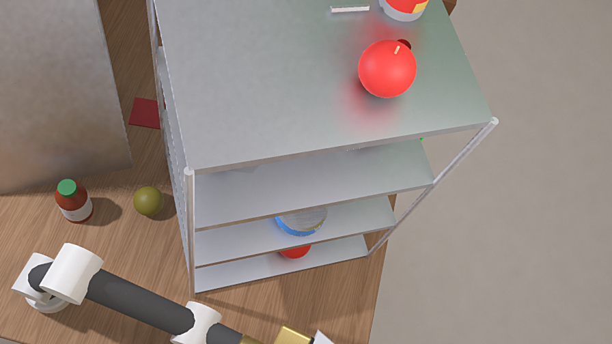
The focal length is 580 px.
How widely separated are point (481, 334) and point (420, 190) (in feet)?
1.85

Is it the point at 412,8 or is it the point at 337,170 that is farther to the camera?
the point at 337,170

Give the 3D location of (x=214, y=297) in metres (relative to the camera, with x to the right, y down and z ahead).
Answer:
(-0.170, 0.233, 1.064)

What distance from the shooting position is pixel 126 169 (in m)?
1.14

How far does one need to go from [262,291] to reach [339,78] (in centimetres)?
56.1

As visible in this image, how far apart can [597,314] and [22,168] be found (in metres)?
2.00

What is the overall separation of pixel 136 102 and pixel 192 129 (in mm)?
663

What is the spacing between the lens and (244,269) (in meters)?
1.08

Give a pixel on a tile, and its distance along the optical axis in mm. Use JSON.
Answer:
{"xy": [145, 113], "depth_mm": 1193}

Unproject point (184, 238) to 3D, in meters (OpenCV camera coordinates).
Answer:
(-0.230, 0.126, 1.086)

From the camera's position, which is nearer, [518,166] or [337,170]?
[337,170]

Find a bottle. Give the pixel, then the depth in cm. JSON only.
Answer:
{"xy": [74, 201], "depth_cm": 100.3}

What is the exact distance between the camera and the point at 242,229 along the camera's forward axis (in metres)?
0.93

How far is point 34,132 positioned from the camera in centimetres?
92.8

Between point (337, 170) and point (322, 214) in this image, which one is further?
point (322, 214)

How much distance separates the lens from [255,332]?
1051 millimetres

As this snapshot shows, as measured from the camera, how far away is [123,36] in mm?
1267

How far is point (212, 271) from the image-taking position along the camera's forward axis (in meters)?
1.07

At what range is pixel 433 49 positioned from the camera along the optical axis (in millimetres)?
688

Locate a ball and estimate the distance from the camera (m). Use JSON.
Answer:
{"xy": [148, 201], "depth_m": 1.063}
